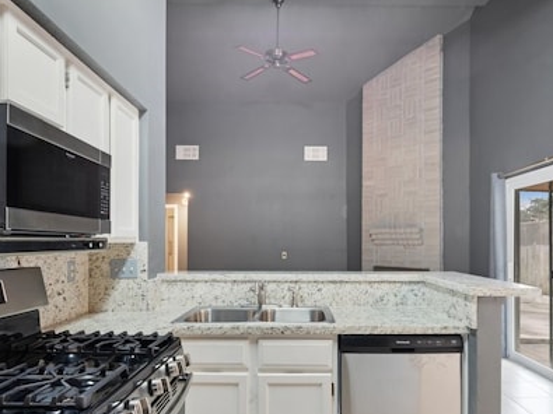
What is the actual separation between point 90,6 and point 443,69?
5.02 metres

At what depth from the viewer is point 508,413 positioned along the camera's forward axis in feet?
11.2

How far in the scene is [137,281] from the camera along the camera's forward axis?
2739mm

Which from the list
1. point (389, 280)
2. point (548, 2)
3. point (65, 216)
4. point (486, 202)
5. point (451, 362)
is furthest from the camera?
point (486, 202)

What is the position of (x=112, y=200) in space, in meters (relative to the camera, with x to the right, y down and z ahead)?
(-0.79, -0.03, 2.28)

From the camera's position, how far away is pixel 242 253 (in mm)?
7122

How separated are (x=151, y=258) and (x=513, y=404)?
3.09 metres

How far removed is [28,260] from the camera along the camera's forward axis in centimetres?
210

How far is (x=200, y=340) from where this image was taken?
7.35 ft

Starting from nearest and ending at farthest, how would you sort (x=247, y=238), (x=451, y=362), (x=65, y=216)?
(x=65, y=216) → (x=451, y=362) → (x=247, y=238)

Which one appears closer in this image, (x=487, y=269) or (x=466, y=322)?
(x=466, y=322)

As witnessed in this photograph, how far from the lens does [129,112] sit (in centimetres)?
260

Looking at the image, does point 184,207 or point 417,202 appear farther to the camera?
point 184,207

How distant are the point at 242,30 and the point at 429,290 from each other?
4389mm

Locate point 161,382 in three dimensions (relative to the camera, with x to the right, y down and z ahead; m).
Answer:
(-0.38, 0.58, 1.49)

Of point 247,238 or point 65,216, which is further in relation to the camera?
point 247,238

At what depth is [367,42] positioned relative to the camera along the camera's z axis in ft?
20.2

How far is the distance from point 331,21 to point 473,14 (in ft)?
5.77

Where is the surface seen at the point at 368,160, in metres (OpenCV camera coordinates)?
(1.34, -0.67, 6.68)

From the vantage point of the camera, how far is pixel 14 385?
125cm

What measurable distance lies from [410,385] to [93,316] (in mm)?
1740

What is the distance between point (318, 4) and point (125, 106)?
3536 millimetres

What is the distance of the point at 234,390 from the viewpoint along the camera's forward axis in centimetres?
222
